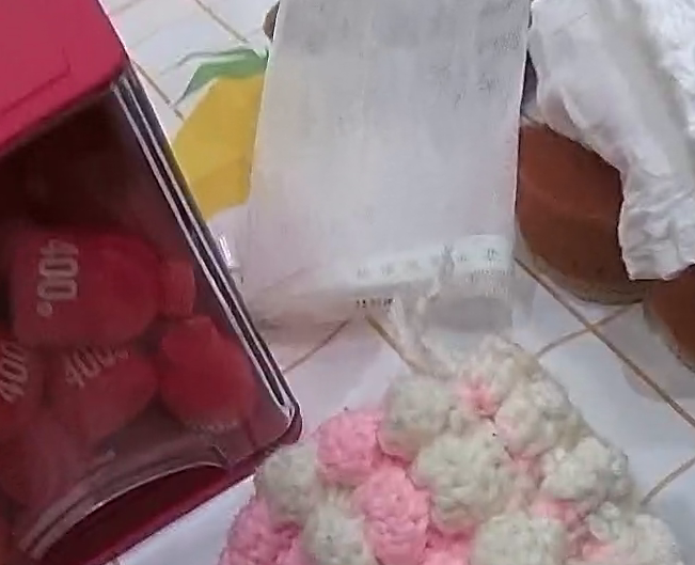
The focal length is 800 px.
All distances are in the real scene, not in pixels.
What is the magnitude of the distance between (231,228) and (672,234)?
16.1cm

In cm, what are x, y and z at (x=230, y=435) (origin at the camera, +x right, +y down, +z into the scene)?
(-3.1, 3.8, 20.3)

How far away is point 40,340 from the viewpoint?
0.163 meters

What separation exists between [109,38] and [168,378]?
0.263ft

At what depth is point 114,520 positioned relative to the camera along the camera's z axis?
20.1cm

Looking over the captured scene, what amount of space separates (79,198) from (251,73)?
21.4 centimetres

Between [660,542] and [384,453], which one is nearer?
[660,542]

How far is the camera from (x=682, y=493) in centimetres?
17.4

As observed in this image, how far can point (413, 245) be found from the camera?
218 mm

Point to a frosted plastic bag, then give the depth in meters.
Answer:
(394, 111), 0.239 meters

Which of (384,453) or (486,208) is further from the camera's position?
(486,208)

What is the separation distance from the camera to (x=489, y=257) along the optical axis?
20.8 cm

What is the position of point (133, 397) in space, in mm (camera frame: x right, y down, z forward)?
(-51, 26, 184)

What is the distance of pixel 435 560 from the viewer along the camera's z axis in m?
0.136

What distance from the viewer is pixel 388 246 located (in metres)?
0.221

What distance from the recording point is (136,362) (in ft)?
0.586

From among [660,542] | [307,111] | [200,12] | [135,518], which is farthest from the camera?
[200,12]

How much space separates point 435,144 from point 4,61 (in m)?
0.124
